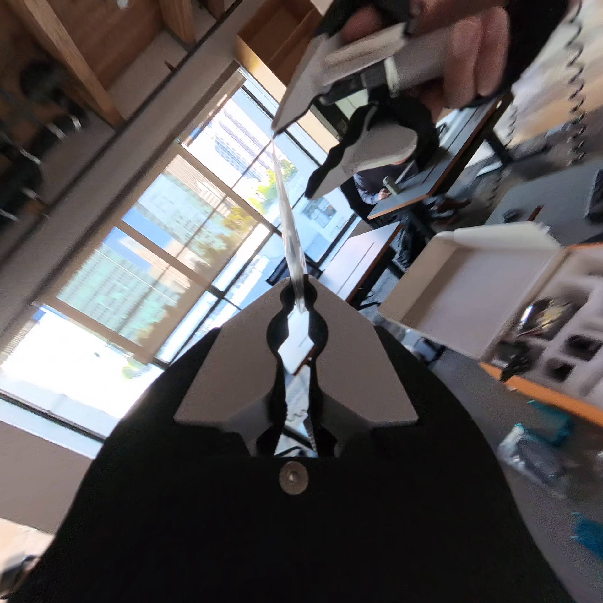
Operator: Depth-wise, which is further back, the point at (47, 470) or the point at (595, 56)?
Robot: the point at (47, 470)
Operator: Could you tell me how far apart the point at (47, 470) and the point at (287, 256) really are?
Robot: ~4.46 meters
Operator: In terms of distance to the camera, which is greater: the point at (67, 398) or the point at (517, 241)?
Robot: the point at (67, 398)
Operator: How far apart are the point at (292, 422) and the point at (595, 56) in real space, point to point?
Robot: ~4.38 meters
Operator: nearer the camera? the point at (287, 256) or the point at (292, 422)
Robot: the point at (287, 256)
